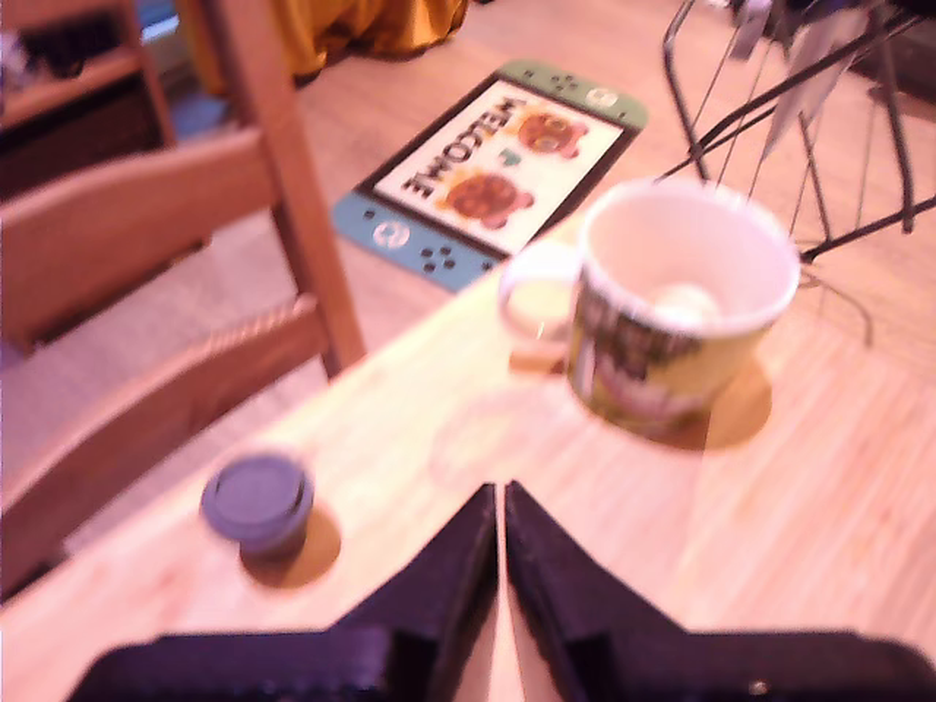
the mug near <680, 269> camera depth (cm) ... 29.4
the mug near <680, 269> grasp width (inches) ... 4.1
